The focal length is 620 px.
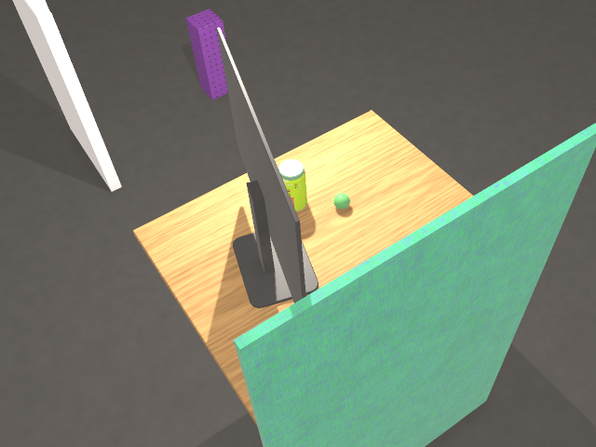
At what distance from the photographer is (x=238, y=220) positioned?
1.627 m

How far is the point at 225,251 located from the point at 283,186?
58.2 cm

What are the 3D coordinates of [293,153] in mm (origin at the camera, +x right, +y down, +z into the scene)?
(-12, -201, 1775)

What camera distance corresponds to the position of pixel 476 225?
114.0 cm

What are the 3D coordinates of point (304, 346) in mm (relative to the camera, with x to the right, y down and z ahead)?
(12, 210, 1055)

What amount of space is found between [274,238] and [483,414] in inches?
48.40

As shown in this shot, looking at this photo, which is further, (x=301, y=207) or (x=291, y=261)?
(x=301, y=207)

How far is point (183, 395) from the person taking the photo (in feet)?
7.353

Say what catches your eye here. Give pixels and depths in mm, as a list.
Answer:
- monitor (265, 209): 1324 mm
- ball (341, 200): 1599 mm
- jar (294, 182): 1543 mm

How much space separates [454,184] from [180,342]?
1.261 metres

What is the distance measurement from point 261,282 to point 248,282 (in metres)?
0.031

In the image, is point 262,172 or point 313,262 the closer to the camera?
point 262,172

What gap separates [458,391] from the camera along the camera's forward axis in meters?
1.857

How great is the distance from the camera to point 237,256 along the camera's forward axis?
5.049 feet

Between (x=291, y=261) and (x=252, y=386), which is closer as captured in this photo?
(x=252, y=386)

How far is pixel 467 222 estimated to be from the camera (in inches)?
43.62

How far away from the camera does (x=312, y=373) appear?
1.147 metres

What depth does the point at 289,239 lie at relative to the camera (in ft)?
3.591
